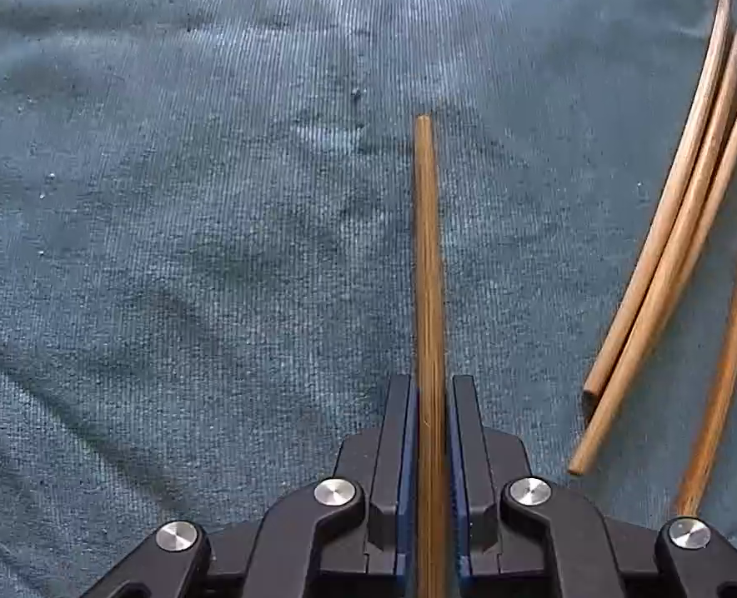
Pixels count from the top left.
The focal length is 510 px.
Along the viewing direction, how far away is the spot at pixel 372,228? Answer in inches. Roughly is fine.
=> 5
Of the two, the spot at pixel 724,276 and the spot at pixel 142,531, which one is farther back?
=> spot at pixel 724,276
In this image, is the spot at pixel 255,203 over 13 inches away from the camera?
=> No
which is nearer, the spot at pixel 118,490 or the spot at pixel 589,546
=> spot at pixel 589,546
